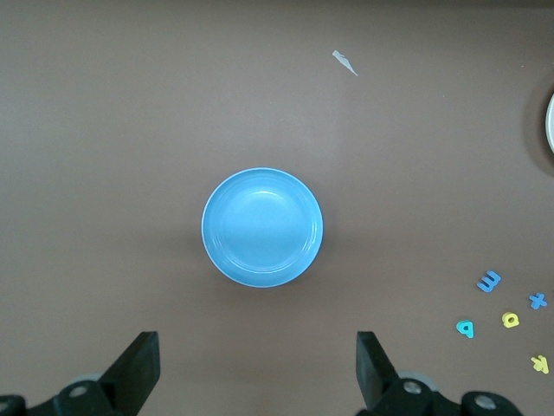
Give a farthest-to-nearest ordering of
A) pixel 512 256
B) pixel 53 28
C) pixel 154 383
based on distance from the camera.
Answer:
pixel 512 256
pixel 53 28
pixel 154 383

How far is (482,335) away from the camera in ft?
1.98

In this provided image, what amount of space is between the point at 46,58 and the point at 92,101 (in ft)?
0.31

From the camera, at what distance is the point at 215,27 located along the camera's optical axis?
1.738 ft

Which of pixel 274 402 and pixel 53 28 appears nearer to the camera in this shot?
pixel 53 28

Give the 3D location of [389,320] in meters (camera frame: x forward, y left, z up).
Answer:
(0.593, -0.194, -0.192)

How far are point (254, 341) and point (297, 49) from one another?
497mm

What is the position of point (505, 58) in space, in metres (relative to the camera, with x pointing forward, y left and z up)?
(0.547, -0.371, 0.252)

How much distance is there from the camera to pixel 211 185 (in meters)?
0.56

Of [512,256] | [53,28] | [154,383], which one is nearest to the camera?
[154,383]

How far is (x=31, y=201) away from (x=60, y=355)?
274 mm

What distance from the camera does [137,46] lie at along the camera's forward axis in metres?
0.53

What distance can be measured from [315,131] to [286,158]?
0.215ft

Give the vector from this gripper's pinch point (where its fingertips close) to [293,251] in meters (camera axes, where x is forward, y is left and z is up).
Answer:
(0.401, -0.033, -0.005)

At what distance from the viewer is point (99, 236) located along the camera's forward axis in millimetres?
564

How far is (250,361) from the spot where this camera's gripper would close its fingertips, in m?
0.48

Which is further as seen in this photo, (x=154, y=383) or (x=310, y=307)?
(x=310, y=307)

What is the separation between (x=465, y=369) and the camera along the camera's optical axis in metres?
0.61

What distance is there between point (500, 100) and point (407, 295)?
363mm

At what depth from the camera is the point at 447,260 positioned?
0.58 metres

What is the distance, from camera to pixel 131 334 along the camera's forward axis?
1.913 feet

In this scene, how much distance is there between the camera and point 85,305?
0.58 metres

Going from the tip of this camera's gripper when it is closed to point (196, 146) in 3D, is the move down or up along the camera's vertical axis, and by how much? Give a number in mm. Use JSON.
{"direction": "up", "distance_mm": 170}

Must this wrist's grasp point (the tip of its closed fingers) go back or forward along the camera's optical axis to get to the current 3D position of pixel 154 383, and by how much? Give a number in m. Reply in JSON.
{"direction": "back", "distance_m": 0.019}

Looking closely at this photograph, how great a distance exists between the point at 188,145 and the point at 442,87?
0.43 metres

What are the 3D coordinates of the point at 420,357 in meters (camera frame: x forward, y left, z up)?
(0.603, -0.254, -0.263)
